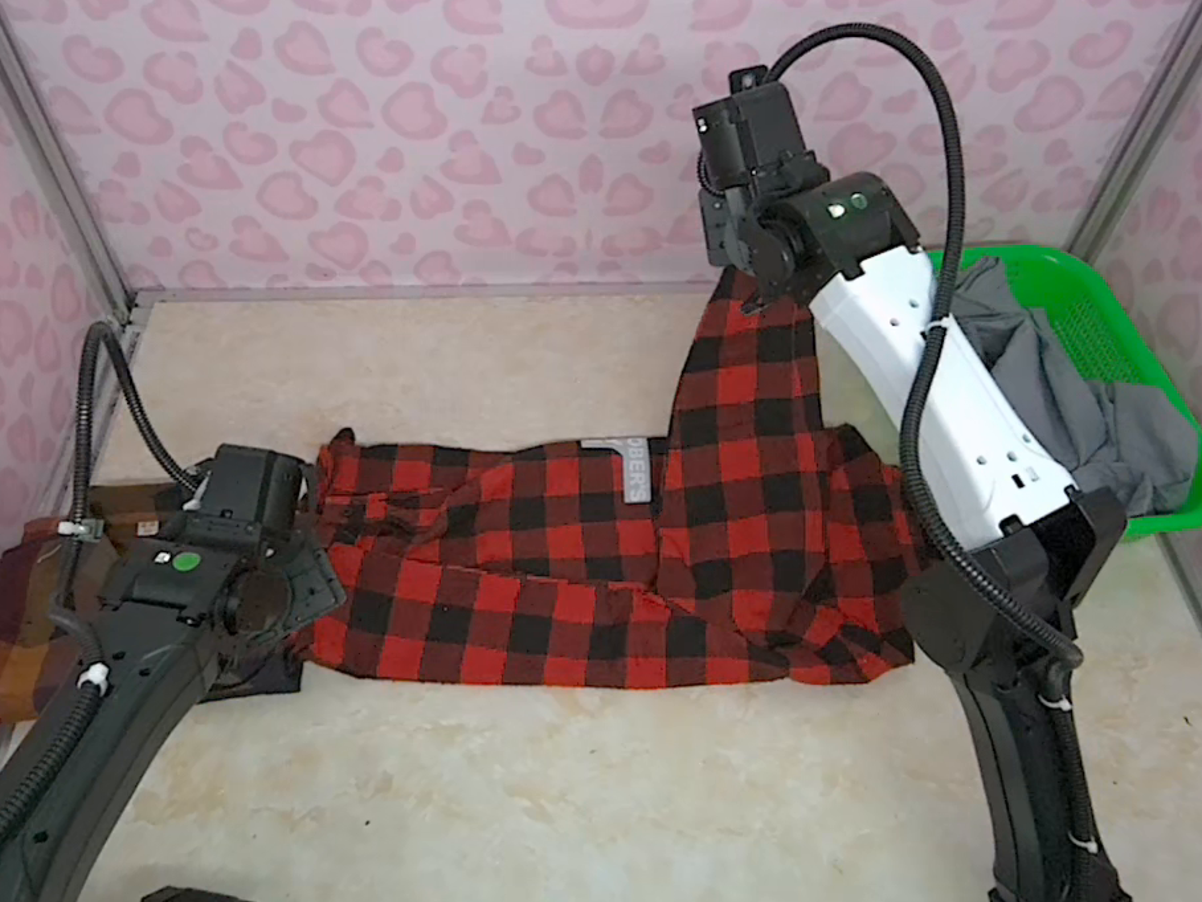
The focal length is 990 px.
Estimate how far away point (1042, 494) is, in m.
0.560
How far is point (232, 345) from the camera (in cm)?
118.3
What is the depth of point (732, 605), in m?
0.906
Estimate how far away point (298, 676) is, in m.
0.910
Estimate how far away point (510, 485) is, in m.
1.020
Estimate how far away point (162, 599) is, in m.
0.556
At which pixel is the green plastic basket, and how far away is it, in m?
(1049, 282), 1.134 m
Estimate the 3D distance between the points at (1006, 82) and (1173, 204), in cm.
22.8
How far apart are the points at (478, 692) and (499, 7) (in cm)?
66.5
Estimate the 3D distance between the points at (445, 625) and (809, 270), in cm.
50.9
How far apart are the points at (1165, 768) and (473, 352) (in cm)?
79.0
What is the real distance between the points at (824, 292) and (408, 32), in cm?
57.4
